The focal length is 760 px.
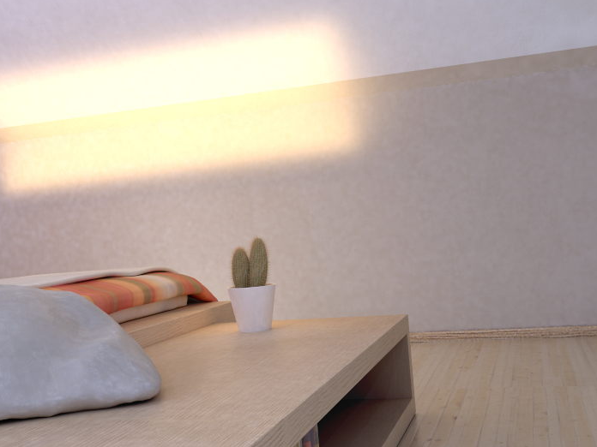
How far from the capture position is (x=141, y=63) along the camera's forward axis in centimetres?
386

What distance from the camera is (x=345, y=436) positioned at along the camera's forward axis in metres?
1.93

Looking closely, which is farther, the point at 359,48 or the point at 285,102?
the point at 285,102

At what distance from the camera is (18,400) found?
1.25 metres

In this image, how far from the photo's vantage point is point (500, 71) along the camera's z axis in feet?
11.7

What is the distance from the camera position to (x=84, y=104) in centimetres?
410

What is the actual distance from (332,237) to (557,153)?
115 cm

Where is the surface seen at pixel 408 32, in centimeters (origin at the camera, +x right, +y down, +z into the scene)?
(51, -88, 351)

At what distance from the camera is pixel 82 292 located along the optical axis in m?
2.05

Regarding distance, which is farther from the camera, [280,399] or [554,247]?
[554,247]

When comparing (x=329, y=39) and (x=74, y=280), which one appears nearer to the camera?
(x=74, y=280)

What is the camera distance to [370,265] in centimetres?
378

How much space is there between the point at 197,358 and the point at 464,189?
2177 millimetres

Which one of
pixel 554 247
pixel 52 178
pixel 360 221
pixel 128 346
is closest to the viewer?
pixel 128 346

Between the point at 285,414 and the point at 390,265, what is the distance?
264cm

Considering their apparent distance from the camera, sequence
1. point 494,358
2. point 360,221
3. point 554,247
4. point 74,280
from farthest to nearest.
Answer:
point 360,221, point 554,247, point 494,358, point 74,280

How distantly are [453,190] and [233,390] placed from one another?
2.48m

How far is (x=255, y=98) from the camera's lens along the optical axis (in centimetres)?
390

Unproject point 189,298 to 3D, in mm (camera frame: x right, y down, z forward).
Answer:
(-397, 275, 2784)

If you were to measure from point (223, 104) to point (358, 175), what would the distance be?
81cm

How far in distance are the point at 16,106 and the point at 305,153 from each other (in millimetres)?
1643

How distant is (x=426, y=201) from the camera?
370cm

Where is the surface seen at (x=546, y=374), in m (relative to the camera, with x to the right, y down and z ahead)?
(0.89, 0.55, 2.73)
